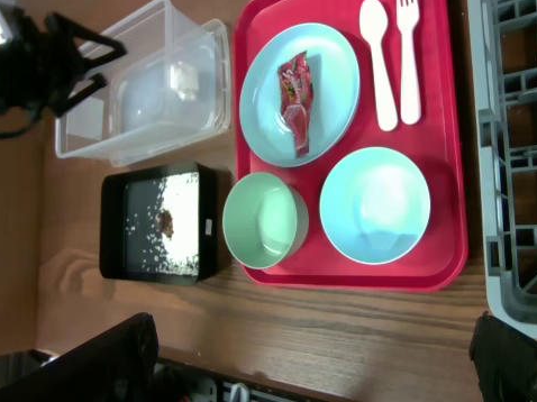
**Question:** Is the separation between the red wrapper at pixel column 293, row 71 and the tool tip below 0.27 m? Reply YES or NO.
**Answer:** NO

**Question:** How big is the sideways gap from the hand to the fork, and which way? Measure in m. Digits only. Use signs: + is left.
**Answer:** -0.101

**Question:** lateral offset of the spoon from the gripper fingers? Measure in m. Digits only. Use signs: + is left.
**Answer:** -0.067

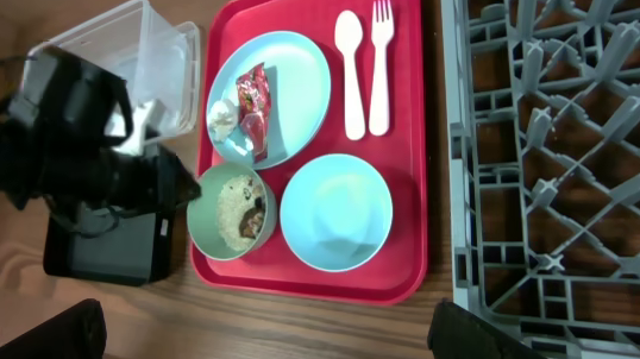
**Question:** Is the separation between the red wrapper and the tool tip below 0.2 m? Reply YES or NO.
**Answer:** NO

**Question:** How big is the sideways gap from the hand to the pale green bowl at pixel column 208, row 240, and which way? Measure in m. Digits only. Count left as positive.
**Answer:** 0.078

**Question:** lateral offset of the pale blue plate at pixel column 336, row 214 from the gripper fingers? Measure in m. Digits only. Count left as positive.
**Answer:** -0.075

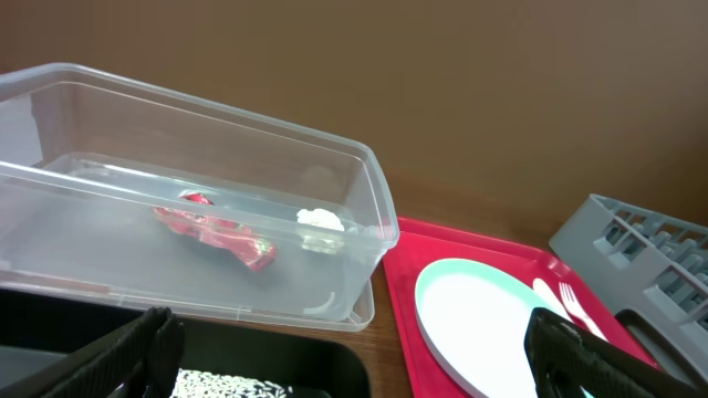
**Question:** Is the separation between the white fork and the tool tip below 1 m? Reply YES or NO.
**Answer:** YES

